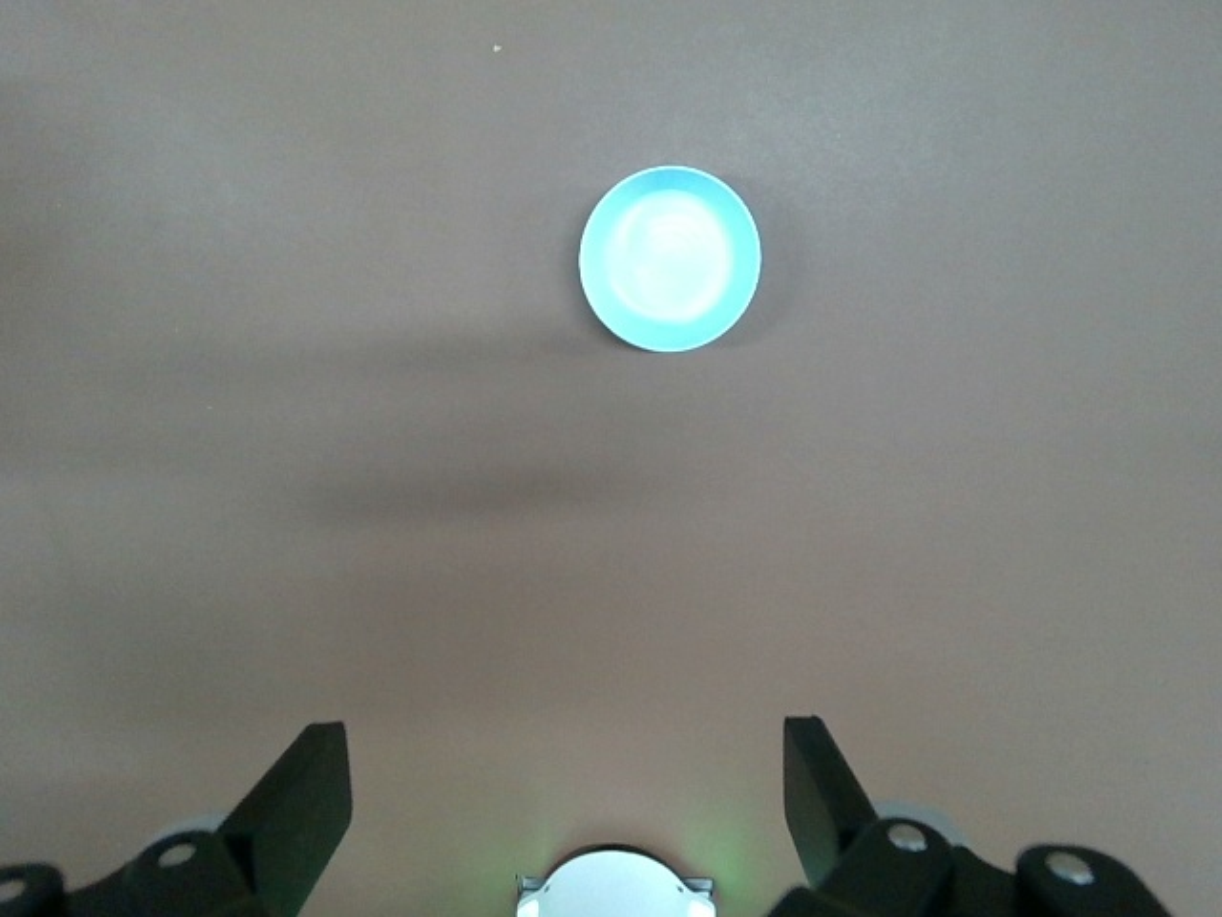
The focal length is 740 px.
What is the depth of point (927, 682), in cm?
62.4
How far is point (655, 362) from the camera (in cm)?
55.7
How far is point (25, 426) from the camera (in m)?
0.600
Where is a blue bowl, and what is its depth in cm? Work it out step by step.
Pixel: (669, 262)
Opposite edges: (670, 167), (670, 350)
Apparent span = 350 - 167 = 183 px
Real span ≈ 12.6 cm
Distance from the camera = focal length * real span / apparent span = 740 * 12.6 / 183 = 51.0 cm
